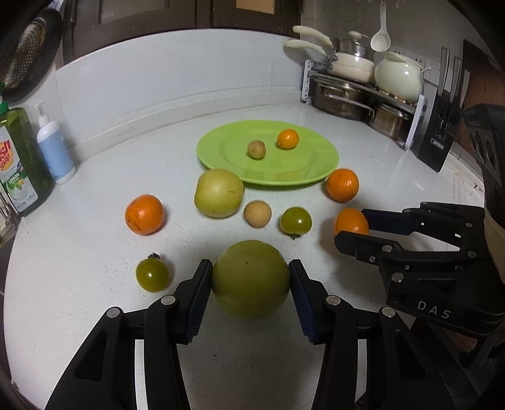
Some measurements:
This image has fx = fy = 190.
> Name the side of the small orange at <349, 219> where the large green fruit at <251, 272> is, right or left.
left
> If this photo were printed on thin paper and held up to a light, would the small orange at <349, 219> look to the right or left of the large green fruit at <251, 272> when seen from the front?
right
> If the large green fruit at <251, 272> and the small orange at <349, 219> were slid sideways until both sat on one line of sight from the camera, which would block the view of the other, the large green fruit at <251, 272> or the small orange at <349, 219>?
the large green fruit
